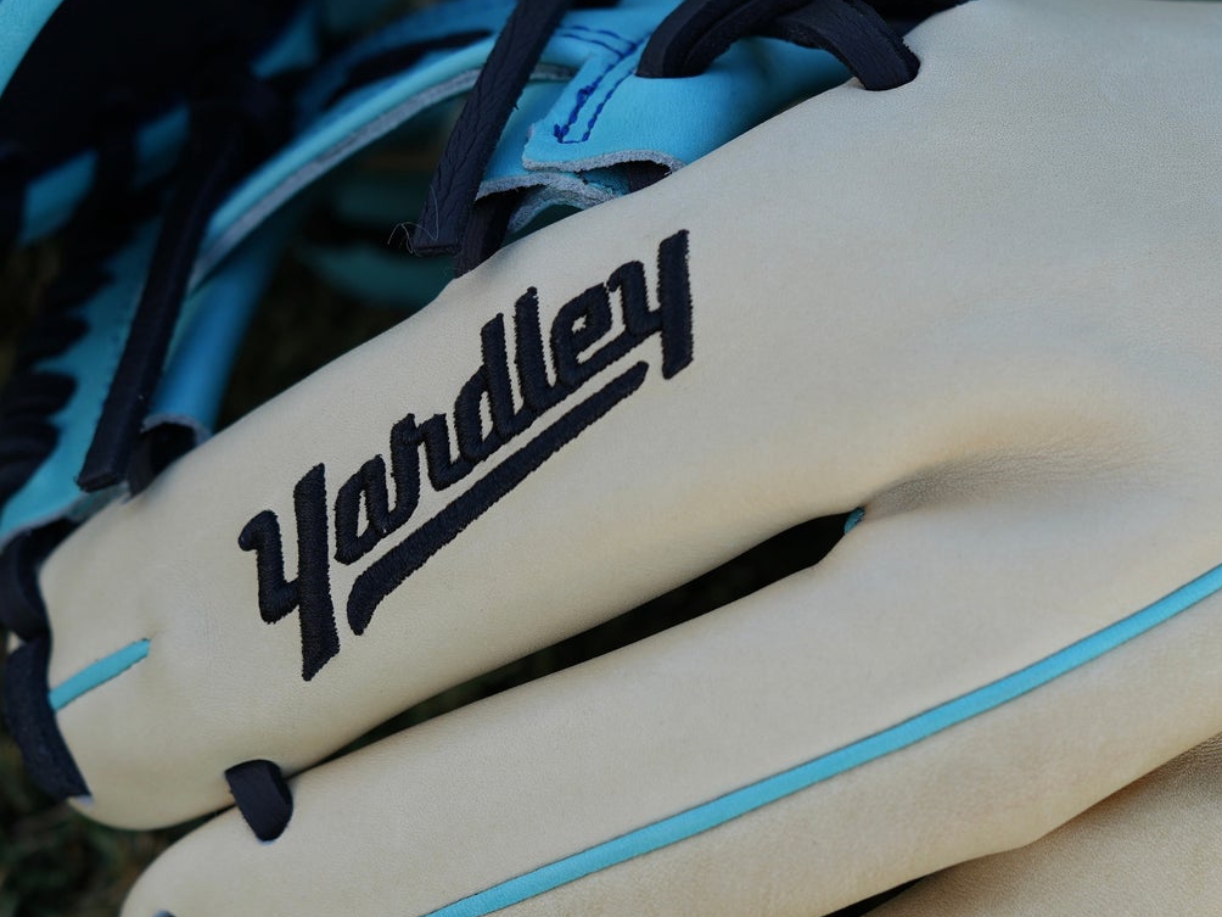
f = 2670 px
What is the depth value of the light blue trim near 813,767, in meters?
Roughly 0.36 m.
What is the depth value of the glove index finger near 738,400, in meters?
Roughly 0.36 m.
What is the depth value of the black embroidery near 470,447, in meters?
Roughly 0.37 m.
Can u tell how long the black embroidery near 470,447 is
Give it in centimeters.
Roughly 8 cm.
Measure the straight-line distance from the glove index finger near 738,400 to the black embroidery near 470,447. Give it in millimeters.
Roughly 39 mm.
